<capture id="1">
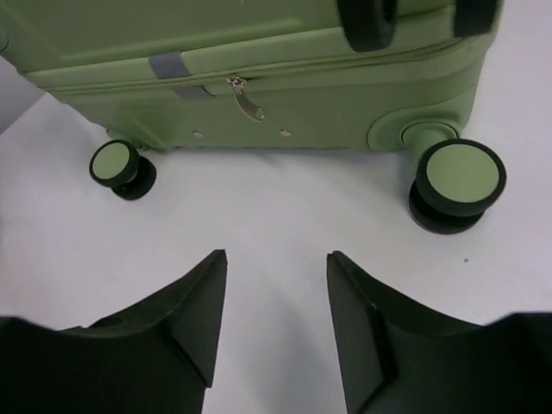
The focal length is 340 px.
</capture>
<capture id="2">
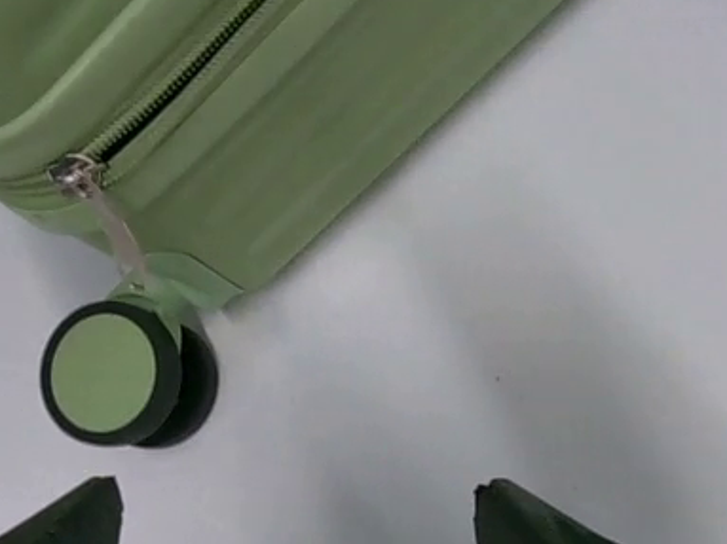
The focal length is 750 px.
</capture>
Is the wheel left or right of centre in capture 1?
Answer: left
